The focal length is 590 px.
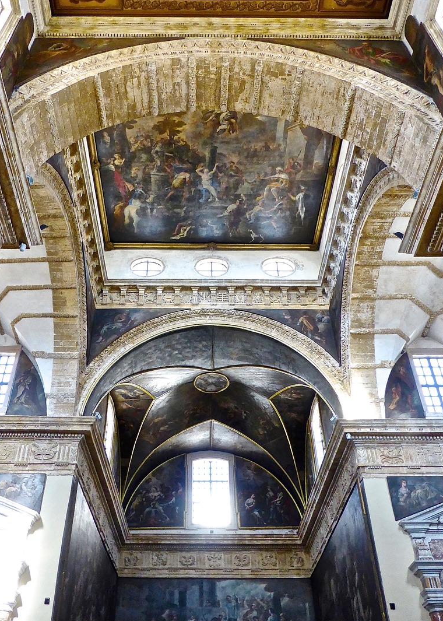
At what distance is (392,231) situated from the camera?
13129 mm

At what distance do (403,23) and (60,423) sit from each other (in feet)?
32.9

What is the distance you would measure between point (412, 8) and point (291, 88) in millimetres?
2289

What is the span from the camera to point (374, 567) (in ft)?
36.0

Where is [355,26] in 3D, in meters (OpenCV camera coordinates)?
(2.31, -4.87, 10.06)

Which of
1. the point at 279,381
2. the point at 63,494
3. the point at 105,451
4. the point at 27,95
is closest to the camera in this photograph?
the point at 27,95

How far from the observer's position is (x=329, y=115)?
9904mm

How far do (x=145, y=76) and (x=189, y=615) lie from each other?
1440 cm

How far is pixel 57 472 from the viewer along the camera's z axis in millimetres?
11926

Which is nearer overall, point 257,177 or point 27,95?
point 27,95

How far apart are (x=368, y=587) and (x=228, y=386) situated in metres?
7.61

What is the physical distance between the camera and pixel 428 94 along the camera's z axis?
8758 mm

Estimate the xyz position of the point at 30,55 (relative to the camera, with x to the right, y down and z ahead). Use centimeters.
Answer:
(-307, -409, 933)

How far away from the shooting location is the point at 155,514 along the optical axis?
1887cm

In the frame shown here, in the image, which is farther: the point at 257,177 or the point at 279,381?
the point at 279,381

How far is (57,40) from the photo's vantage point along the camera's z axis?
381 inches

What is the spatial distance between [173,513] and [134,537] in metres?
1.44

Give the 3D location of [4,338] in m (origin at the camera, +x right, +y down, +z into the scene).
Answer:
(-5.49, 0.71, 14.90)

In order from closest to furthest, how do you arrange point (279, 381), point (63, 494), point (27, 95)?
point (27, 95) < point (63, 494) < point (279, 381)

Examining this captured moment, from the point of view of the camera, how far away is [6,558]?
1072 cm

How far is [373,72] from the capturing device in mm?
9253

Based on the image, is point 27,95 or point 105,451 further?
point 105,451

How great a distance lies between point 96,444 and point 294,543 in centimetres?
809
